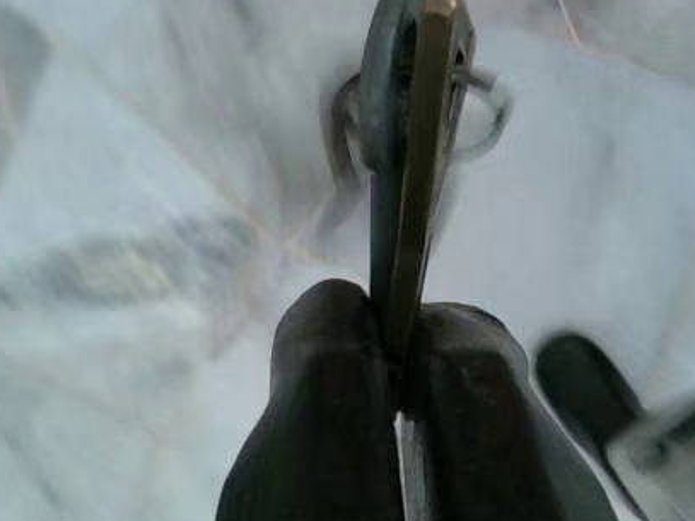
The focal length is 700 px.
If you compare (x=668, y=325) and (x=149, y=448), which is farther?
(x=149, y=448)

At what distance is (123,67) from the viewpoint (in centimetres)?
77.6

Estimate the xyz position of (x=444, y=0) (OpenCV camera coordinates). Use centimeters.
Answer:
(1.0, -2.8, 7.5)

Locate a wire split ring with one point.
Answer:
[344, 139]

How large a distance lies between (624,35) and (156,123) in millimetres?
487

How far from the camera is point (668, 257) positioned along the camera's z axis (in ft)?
2.125

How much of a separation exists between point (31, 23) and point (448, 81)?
0.869 m

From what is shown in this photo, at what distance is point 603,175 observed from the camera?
0.661m

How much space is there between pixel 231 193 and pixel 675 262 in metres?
0.444

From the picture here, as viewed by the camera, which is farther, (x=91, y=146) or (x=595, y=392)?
(x=91, y=146)

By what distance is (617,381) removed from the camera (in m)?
0.637

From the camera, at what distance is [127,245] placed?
2.503 ft

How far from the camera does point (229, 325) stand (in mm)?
731

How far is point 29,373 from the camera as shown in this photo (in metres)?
0.788

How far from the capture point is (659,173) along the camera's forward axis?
65.2 cm

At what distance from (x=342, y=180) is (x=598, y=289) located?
0.272 metres

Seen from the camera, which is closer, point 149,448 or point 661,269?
point 661,269

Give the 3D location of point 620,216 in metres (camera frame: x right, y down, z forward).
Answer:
(0.257, -0.041, 0.657)
